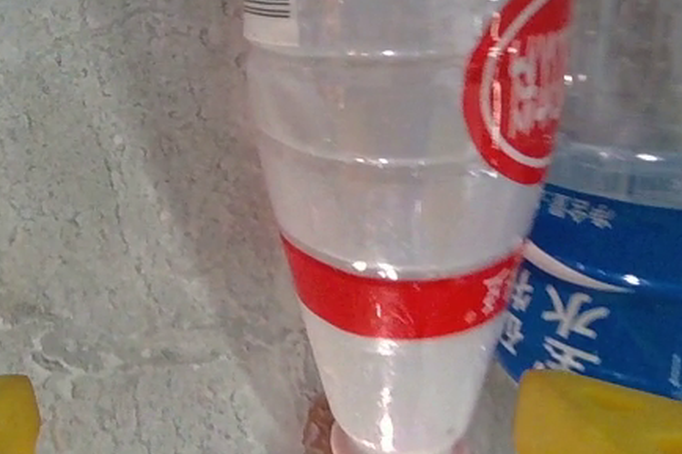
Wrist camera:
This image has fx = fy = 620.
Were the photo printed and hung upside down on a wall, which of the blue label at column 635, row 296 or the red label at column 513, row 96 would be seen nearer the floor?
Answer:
the red label
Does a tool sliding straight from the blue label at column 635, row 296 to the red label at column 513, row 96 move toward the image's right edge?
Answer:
no
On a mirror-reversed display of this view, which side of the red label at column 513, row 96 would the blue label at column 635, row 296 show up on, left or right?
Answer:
left
